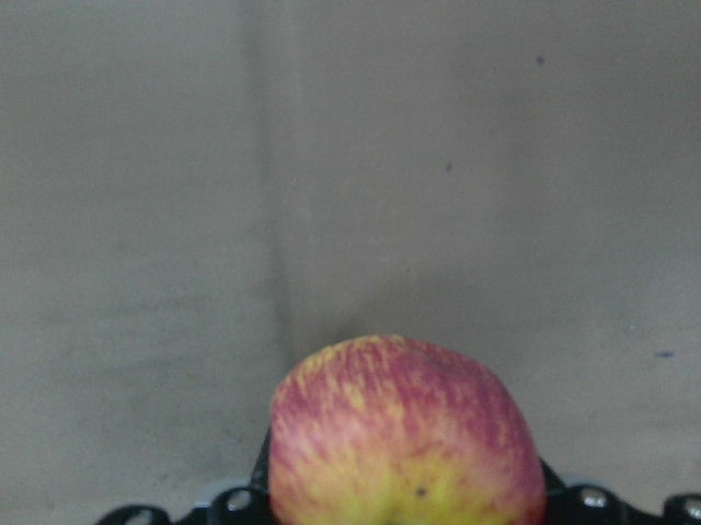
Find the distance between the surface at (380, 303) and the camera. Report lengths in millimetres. 175
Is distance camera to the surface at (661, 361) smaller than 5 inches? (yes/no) No.
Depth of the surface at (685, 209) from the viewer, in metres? 0.179
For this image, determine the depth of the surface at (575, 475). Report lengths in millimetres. 181
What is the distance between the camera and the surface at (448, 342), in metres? 0.177
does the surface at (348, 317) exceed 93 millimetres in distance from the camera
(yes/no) Yes.
